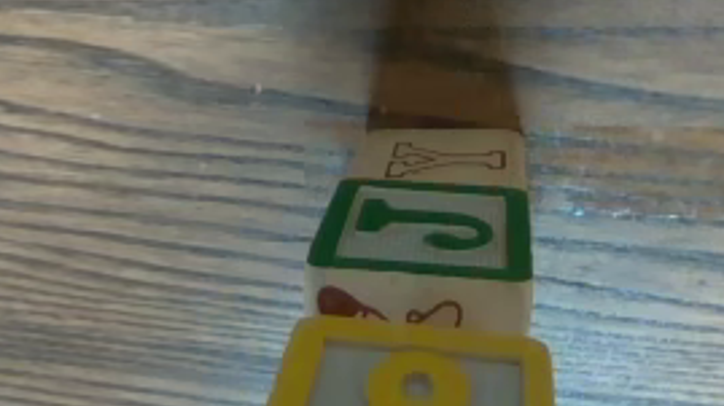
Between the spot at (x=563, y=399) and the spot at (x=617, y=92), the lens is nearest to the spot at (x=617, y=92).
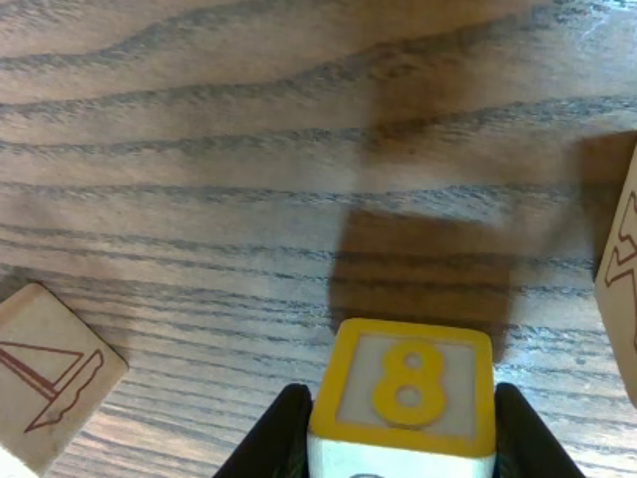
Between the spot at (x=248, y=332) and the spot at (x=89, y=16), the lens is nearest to the spot at (x=89, y=16).
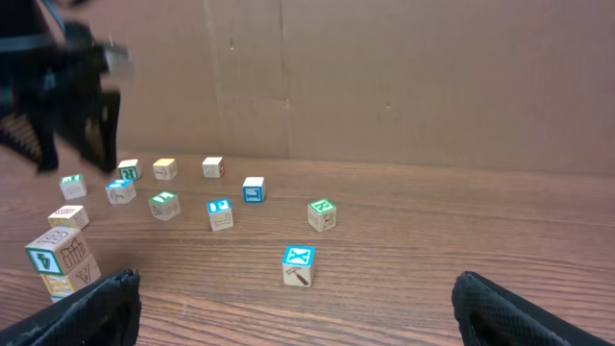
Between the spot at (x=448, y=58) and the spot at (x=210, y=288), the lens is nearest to the spot at (x=210, y=288).
